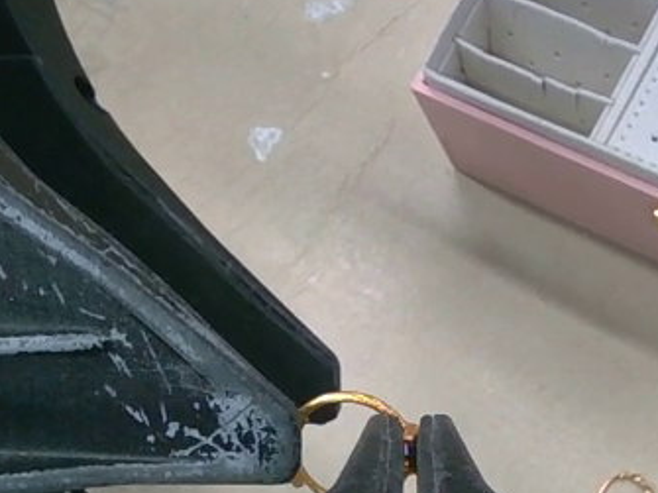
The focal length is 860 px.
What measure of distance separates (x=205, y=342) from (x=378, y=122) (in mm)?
274

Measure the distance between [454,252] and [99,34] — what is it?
223 millimetres

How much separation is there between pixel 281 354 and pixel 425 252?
215 millimetres

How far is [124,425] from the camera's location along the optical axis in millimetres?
137

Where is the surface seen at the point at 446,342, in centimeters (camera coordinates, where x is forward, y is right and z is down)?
(35.6, 5.0, 4.1)

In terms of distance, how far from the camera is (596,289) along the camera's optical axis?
0.340m

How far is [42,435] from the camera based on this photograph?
0.459 feet

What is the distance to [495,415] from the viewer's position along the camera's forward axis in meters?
0.340

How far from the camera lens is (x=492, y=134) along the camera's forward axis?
0.300 m

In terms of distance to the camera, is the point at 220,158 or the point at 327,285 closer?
the point at 327,285

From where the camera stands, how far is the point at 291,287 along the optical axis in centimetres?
38.7

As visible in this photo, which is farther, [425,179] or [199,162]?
[199,162]

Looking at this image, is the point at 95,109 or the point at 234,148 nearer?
the point at 95,109

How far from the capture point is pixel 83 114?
6.70 inches

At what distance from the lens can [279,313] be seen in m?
0.165

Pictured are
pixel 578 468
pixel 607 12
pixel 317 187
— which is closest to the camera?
pixel 607 12

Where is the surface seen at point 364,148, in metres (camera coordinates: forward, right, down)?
(0.394, 0.017, -0.043)

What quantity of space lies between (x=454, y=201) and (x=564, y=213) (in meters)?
0.050

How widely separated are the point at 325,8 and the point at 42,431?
0.318 meters

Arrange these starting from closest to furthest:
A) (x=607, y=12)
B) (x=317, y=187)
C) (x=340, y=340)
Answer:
(x=607, y=12), (x=340, y=340), (x=317, y=187)

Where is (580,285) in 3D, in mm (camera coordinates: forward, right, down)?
(343, 104, 16)

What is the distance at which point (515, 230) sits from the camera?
35.9 centimetres

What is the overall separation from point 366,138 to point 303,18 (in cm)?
7.2
